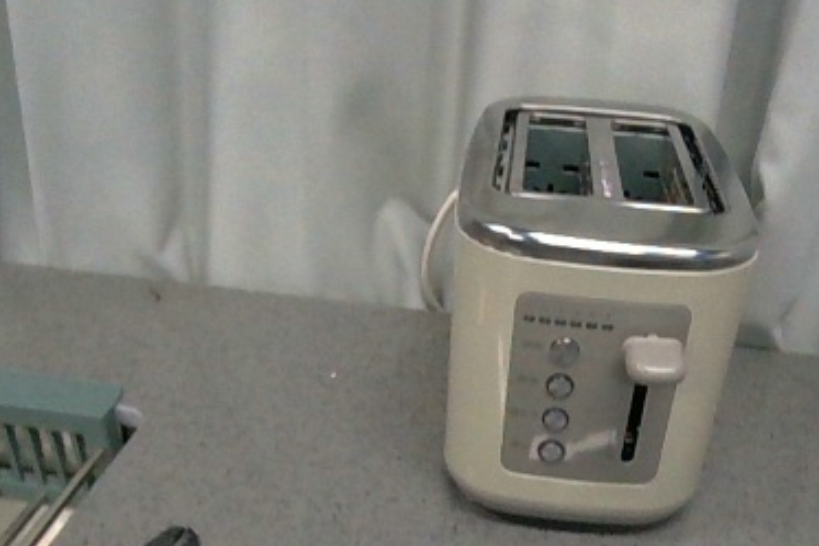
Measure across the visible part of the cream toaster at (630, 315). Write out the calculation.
Actual span: about 14.3 cm
Opposite edges: (448, 297), (736, 326)
Span in the image = sqrt((736 - 448)^2 + (326 - 297)^2) = 289 px
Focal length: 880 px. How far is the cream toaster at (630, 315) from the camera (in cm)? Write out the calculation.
Depth = focal length * actual span / span in the image = 880 * 14.3 / 289 = 43.5 cm
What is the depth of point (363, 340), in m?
0.665
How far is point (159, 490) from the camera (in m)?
0.511
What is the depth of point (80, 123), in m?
0.654
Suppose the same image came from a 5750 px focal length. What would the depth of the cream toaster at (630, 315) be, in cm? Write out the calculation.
Depth = focal length * actual span / span in the image = 5750 * 14.3 / 289 = 284.5 cm
